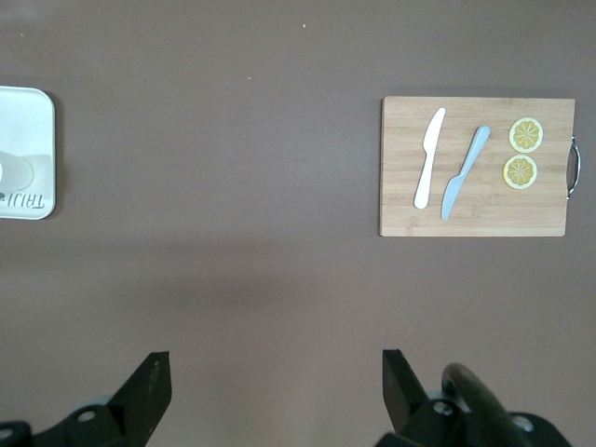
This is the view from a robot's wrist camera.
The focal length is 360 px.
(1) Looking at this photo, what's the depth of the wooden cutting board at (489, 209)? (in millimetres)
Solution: Approximately 633 millimetres
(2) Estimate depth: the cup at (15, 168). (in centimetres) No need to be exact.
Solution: Approximately 57 centimetres
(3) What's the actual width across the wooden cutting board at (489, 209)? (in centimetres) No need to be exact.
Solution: Approximately 33 centimetres
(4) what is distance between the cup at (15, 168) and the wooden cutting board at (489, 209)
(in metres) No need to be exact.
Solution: Approximately 0.79 metres
